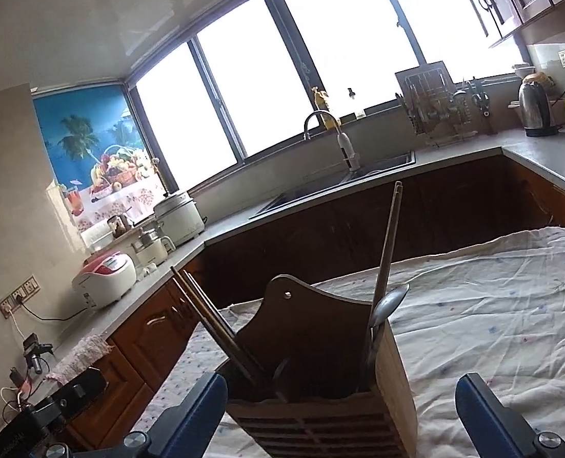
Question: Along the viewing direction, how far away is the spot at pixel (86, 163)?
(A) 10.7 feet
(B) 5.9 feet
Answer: B

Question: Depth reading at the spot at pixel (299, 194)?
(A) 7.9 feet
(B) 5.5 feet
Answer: B

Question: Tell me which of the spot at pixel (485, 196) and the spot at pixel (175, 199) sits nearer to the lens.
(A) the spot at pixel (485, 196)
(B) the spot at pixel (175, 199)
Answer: A

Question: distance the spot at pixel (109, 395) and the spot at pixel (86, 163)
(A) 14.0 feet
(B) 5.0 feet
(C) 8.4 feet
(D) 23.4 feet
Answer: B

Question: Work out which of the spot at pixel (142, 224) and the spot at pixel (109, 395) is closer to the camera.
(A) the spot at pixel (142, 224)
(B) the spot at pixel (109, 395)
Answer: B

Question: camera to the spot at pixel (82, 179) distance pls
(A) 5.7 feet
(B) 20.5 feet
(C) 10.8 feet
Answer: A

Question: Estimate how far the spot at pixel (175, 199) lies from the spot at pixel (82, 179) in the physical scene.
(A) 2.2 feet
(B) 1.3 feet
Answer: A

